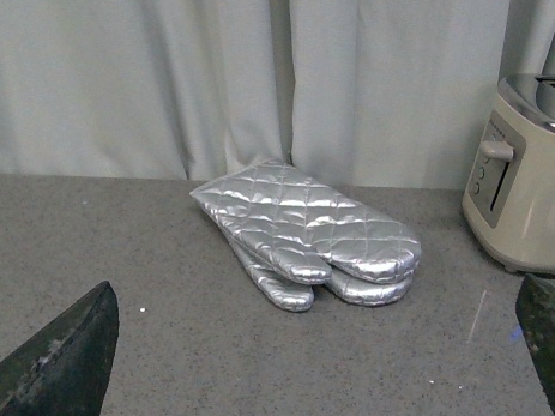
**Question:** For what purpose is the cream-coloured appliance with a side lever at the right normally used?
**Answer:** Toasting bread.

**Question:** More than 1000 mm between the camera and the spot at pixel (219, 203)?
**Answer:** no

**Question:** Need to know if the spot at pixel (276, 387) is further from the camera than the pale curtain seen at (184, 29).
**Answer:** no

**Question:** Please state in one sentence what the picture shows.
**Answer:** The picture shows silver quilted oven mitts lying on a speckled grey surface in front of a pale curtain, with part of a cream-coloured toaster at the right and dark gripper fingers at the lower edges.

**Question:** Find the depth of the spot at pixel (221, 13).
**Answer:** 554 mm

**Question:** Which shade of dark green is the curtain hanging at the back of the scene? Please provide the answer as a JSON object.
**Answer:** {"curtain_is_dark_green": false, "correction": "The curtain is a pale whitish grey, not dark green."}

